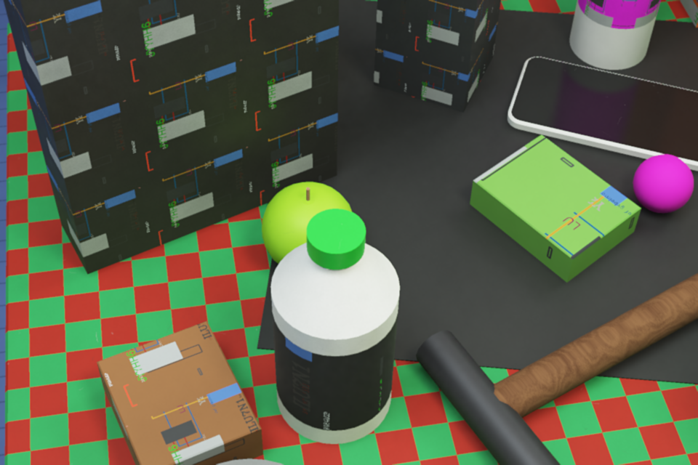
Q1. Measure the straight-line distance from the ball seen at (663, 183) to the box seen at (554, 207).
(A) 18 cm
(B) 7 cm
(C) 12 cm
A1. B

Q2. Tell me how far into the scene the ball seen at (663, 183) sits, measured from the camera.
(A) 79 cm
(B) 166 cm
A2. A

Q3. which of the box seen at (554, 207) and the bottle seen at (334, 330) does the camera see from farther away
(A) the bottle
(B) the box
A3. B

Q4. Give the depth of point (43, 182) relative to the camera.
(A) 59 cm
(B) 83 cm
A4. B

Q5. distance camera point (550, 455)
(A) 43 cm
(B) 28 cm
(C) 103 cm
(D) 67 cm
A5. D

